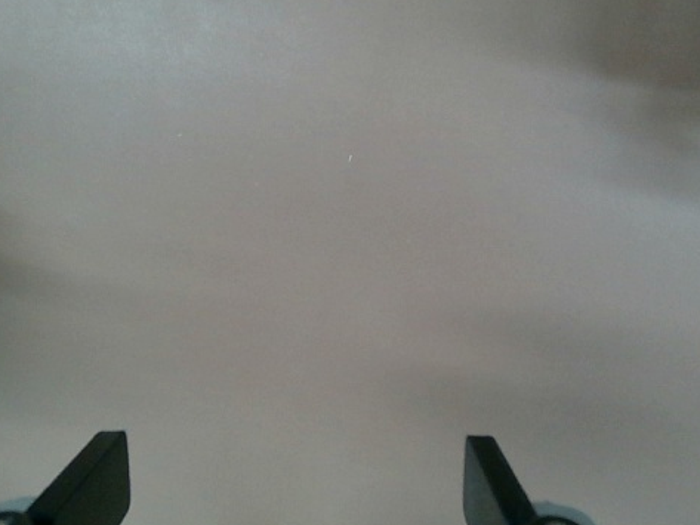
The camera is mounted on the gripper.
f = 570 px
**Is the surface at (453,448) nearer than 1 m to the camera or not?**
yes

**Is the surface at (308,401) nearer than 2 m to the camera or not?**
yes

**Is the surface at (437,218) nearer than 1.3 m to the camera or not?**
yes

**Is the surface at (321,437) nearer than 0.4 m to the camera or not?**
no

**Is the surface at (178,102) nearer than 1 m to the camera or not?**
yes

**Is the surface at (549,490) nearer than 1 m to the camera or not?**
yes

